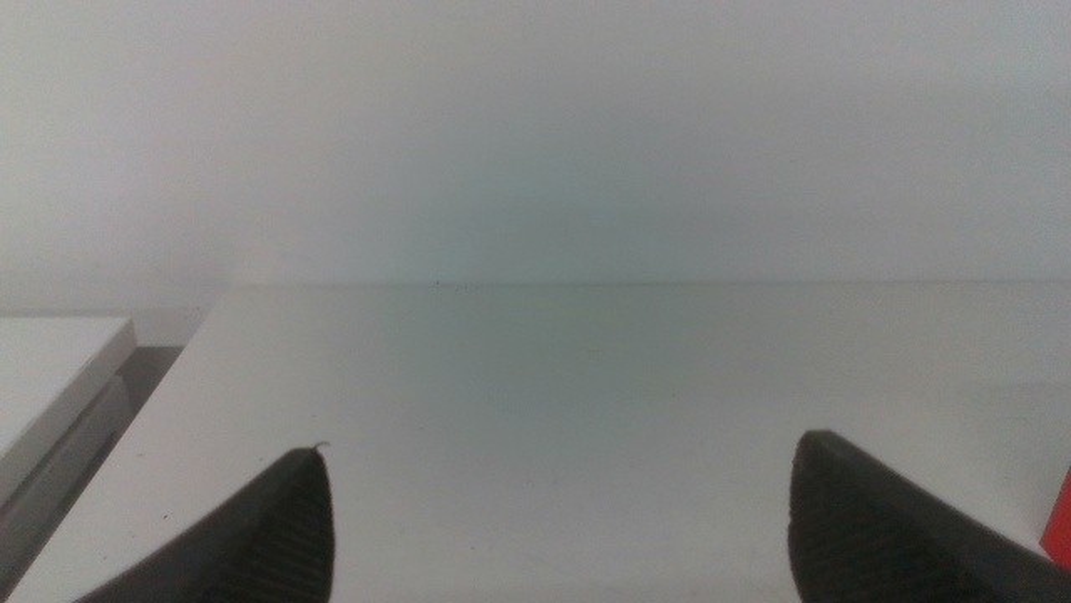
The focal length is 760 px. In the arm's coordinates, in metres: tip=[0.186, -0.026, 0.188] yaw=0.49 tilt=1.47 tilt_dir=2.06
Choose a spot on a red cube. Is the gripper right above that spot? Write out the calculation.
Red cube: pixel (1063, 520)
Where the gripper would land: below the image
Offset right in the image: about 0.254 m
Offset up in the image: about 0.179 m
Image right, in the arm's axes = (cos(yaw), sin(yaw)) = (cos(0.49), sin(0.49)) = (0.882, 0.471)
Image up, in the arm's axes = (-sin(yaw), cos(yaw)) = (-0.471, 0.882)
Move = offset right * image right + offset up * image up = 0.254 * (0.882, 0.471) + 0.179 * (-0.471, 0.882) = (0.140, 0.278) m
New position = tip + move = (0.186, -0.026) + (0.140, 0.278) = (0.326, 0.252) m
Length of the move = sqrt(0.140^2 + 0.278^2) = 0.311 m
Lined up (within 0.02 m)? 0.311 >= 0.02, so no
